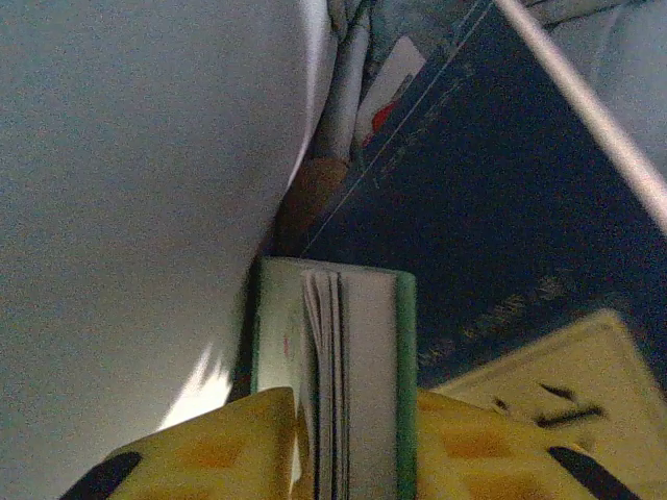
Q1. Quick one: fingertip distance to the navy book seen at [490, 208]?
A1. 2.2 inches.

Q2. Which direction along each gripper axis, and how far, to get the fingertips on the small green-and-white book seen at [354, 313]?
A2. 0.1 inches right, 1.4 inches up, 0.6 inches back.

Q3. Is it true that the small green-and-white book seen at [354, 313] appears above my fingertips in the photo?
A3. Yes.

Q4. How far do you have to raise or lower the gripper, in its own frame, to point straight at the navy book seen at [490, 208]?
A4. 1.6 inches up.

